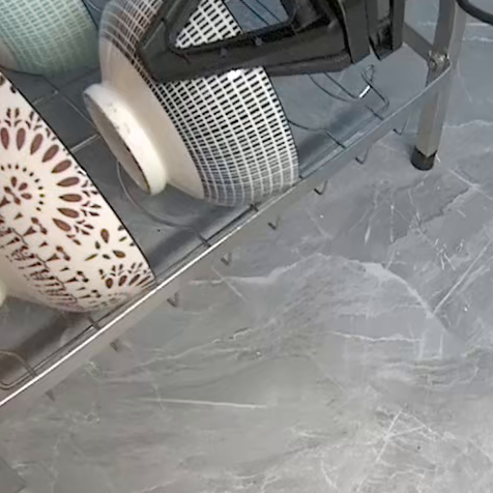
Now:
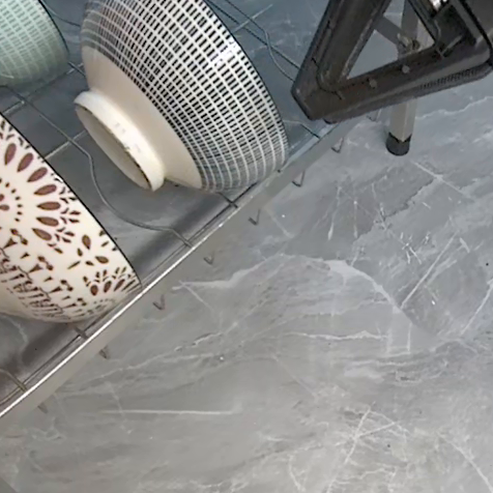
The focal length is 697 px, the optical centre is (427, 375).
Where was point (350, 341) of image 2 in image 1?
[384, 342]
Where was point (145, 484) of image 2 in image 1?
[181, 472]
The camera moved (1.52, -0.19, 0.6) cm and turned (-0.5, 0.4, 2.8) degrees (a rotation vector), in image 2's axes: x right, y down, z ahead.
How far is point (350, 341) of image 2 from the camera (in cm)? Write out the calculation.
In image 1: (384, 342)
Lens distortion: small
With the camera's turn undone = (384, 342) rotated by (0.5, -0.4, -2.8) degrees = (377, 338)
Shift in x = 377 - 350 = 27 px
Pixels from centre = 377 - 427 = -50 px
Depth = (focal length * move right - pixels from centre * move ahead) / shift = (697 * 1.52 - (-50) * 0.6) / 27 = (1059.44 - (-30)) / 27 = 1089.44 / 27 = 40.3 cm
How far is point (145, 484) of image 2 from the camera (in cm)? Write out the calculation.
In image 1: (181, 472)
Lens distortion: small, but non-square pixels can throw off triangulation
Depth ~ 34.2 cm
